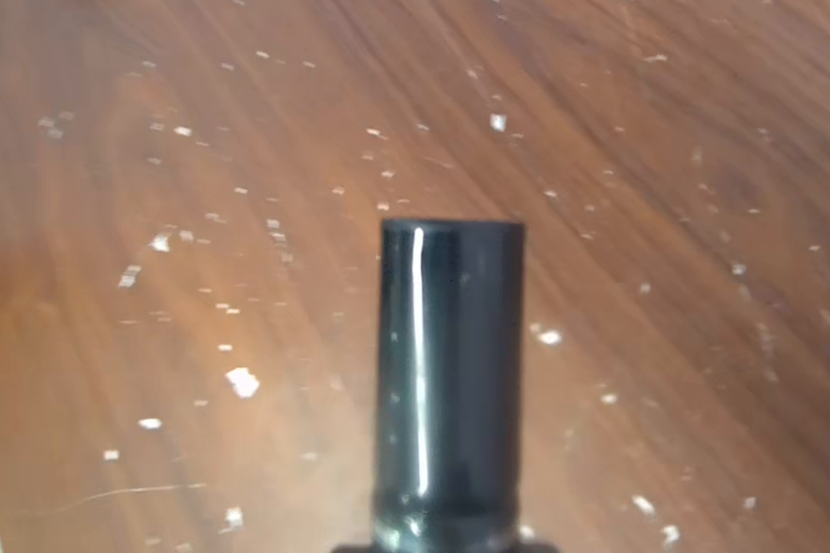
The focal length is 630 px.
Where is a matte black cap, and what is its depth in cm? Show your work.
Location: (450, 299)
Endpoints: (378, 388), (519, 392)
Size in pixels = √((519 − 378)² + (392 − 388)²) = 141 px
Physical size ≈ 2.0 cm
Distance from the camera = focal length × physical size / size in pixels = 630 × 2.0 / 141 = 8.9 cm
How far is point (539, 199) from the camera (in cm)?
23.8
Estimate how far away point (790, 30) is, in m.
0.223
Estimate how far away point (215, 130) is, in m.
0.314
